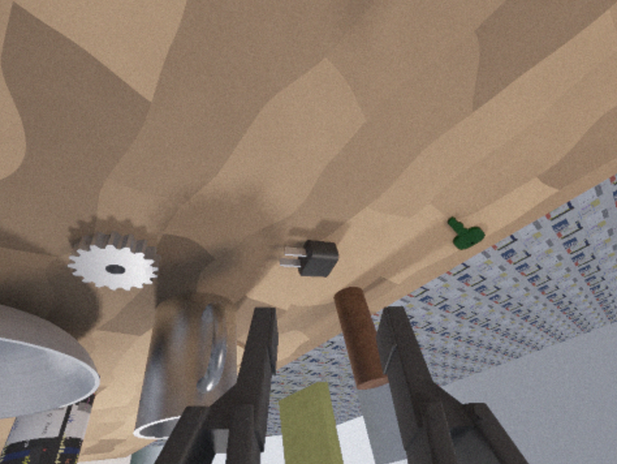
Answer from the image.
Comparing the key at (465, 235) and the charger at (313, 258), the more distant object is the key.
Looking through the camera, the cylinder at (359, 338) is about 24 centimetres away.
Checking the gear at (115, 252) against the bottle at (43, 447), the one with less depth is the gear.
